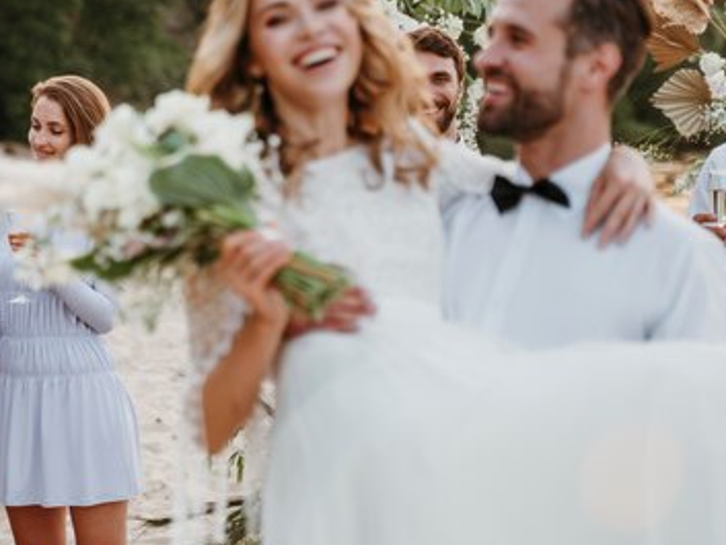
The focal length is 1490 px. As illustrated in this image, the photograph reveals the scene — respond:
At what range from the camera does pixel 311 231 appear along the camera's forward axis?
2875 mm

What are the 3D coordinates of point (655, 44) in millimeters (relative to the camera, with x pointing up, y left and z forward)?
(921, -1178, 6019)

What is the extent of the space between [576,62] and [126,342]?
12727mm

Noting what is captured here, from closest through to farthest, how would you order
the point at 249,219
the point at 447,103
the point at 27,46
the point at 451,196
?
the point at 249,219 < the point at 451,196 < the point at 447,103 < the point at 27,46

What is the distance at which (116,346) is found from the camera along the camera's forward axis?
14732mm

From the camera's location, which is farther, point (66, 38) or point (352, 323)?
point (66, 38)

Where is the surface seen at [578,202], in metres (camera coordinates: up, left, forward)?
(0.14, -0.42, 2.93)

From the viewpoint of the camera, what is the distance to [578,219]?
291 centimetres

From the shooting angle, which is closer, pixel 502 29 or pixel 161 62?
pixel 502 29

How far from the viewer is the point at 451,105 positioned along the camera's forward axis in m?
5.22

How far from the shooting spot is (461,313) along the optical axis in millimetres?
2903

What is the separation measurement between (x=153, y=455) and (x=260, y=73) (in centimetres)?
711

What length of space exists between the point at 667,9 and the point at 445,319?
312 centimetres

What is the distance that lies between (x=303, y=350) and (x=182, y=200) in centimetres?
35

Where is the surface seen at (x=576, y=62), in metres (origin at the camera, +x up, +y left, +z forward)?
(0.41, -0.42, 2.91)

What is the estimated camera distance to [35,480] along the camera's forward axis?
5083 millimetres

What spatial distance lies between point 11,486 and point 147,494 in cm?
386

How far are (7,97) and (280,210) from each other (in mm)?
40508

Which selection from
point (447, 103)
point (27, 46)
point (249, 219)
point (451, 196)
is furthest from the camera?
point (27, 46)

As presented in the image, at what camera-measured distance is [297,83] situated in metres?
2.88

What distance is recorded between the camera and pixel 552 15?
291 cm

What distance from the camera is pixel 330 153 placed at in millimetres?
2973

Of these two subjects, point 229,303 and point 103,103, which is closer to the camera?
point 229,303
